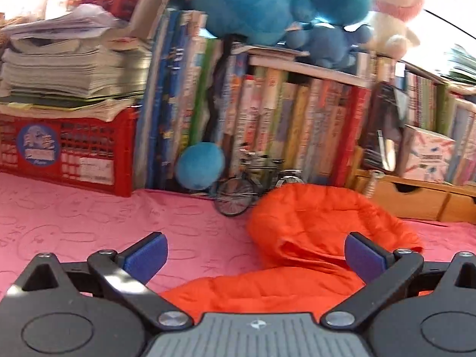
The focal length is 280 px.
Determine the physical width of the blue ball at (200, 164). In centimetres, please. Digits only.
7.2
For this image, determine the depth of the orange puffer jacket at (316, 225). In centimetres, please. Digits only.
37.2
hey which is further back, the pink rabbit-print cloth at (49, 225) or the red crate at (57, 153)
red crate
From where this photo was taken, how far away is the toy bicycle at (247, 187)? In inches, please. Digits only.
17.0
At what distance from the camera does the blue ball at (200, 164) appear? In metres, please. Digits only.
0.406
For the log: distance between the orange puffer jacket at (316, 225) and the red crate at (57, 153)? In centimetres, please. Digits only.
41.7
